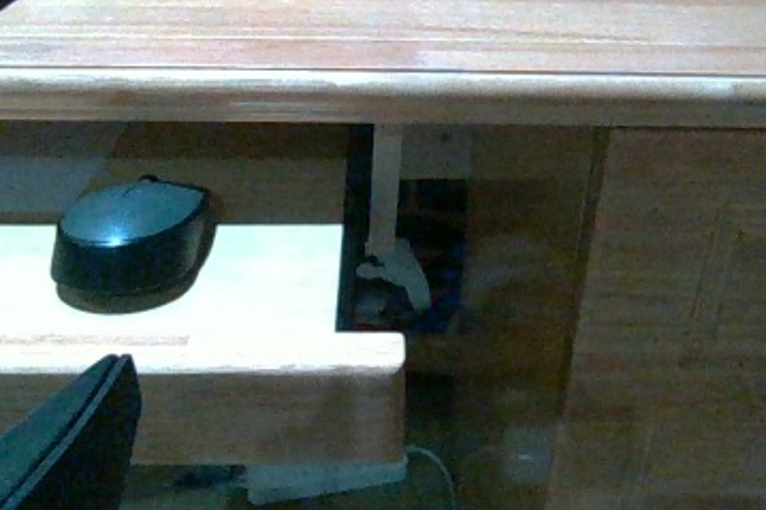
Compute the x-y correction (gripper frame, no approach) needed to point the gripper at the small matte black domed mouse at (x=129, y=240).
Shift 4.6 in left and 4.8 in down.
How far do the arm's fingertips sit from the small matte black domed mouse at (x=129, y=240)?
10.7 in from the fingertips.
